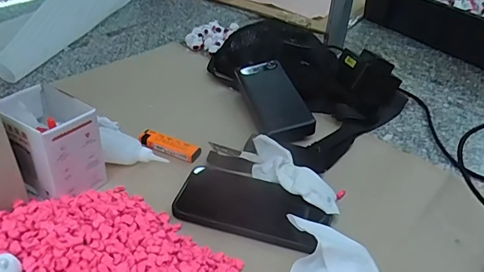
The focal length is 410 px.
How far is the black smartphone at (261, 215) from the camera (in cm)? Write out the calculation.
Edges: (182, 185), (329, 224)
True span across the line of sight: about 16.3 cm
Apparent span = sqrt((329 - 182)^2 + (224 - 185)^2) = 152 px
Distance = focal length * true span / apparent span = 410 * 16.3 / 152 = 44.0 cm
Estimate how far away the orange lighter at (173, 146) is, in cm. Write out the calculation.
Edges: (140, 135), (198, 156)
True span across the line of sight: about 7.9 cm
Apparent span = sqrt((198 - 140)^2 + (156 - 135)^2) = 62 px
Distance = focal length * true span / apparent span = 410 * 7.9 / 62 = 52.2 cm
